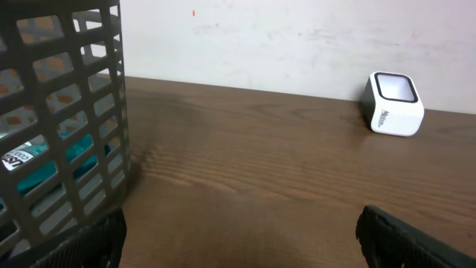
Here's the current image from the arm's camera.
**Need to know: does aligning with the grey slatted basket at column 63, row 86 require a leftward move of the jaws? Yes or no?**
Yes

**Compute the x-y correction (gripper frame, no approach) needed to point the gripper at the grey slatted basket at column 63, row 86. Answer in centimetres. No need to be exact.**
12 cm left / 3 cm up

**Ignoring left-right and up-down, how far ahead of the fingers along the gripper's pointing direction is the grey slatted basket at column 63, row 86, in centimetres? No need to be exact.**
9 cm

